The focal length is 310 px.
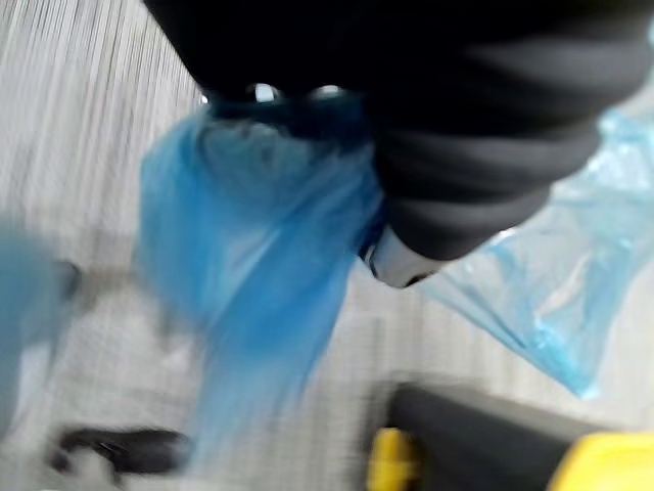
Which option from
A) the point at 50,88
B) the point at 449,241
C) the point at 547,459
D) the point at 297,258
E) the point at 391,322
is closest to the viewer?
the point at 449,241

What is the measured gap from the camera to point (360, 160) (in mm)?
88

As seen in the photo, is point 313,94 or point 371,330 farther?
point 371,330

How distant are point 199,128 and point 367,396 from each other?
2.044 feet

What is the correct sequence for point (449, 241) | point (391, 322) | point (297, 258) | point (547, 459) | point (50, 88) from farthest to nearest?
point (391, 322), point (50, 88), point (547, 459), point (297, 258), point (449, 241)

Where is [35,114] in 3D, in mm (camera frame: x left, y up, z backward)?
(446, 206, -447)

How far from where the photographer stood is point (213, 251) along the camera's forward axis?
0.124 metres

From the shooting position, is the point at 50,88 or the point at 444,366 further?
the point at 444,366

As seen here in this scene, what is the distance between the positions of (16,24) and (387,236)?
0.704 m

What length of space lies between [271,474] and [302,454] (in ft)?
0.197

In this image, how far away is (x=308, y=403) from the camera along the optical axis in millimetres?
566

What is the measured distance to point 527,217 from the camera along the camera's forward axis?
67mm

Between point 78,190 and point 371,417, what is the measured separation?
645mm

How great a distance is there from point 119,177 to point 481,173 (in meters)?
0.577

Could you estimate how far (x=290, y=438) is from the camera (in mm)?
547

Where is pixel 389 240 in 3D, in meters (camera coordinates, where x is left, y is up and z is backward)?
(-0.015, 0.004, -0.088)

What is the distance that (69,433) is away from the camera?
43.1 centimetres

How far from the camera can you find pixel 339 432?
588 millimetres

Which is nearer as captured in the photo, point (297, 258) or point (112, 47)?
point (297, 258)

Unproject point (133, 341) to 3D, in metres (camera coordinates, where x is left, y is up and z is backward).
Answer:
(0.316, -0.134, -0.476)

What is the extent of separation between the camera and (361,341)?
62.8 centimetres

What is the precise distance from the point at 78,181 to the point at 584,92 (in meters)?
0.605

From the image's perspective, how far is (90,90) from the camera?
18.87 inches
